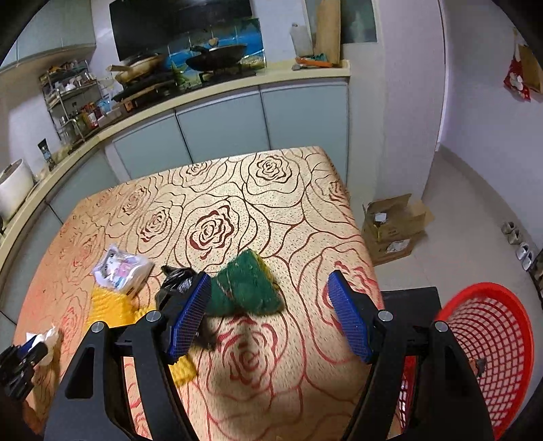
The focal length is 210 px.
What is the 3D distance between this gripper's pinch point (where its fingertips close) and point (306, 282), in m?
0.058

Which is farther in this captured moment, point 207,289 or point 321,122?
point 321,122

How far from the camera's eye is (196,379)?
123 mm

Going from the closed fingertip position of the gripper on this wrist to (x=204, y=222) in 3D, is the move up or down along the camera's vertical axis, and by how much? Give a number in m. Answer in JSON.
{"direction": "up", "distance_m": 0.038}

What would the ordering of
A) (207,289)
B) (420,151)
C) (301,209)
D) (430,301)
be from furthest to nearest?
(420,151)
(430,301)
(301,209)
(207,289)

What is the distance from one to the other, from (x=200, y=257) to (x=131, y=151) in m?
0.901

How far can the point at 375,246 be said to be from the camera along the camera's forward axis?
31.35 inches

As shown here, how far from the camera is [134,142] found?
76.5 cm

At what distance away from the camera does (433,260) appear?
827 mm

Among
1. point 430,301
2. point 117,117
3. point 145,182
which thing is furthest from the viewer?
point 117,117

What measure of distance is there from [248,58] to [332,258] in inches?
52.38

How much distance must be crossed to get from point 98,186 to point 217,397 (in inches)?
39.75

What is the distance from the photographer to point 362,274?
169mm

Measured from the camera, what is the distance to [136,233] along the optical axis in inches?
10.30

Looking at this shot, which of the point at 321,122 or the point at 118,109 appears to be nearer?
the point at 321,122

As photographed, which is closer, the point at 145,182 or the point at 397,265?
the point at 145,182

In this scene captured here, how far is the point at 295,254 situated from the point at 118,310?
0.178 metres

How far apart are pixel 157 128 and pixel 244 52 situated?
563 mm

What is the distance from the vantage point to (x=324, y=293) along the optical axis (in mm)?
165

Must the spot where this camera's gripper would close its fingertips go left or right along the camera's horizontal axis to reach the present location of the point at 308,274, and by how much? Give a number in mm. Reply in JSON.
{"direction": "right", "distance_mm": 34}

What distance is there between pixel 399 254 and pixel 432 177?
95.0 centimetres

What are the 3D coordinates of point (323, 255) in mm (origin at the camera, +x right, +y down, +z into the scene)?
(51, 31, 192)

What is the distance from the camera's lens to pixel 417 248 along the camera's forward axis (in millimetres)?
902

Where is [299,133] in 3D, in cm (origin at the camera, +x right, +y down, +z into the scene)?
(13.2, -39.8, 86.1)

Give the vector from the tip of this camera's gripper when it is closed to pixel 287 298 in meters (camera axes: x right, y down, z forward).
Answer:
(0.014, 0.027, 0.039)

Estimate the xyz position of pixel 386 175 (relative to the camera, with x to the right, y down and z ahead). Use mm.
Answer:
(475, -195, 744)

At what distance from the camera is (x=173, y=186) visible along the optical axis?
1.101 ft
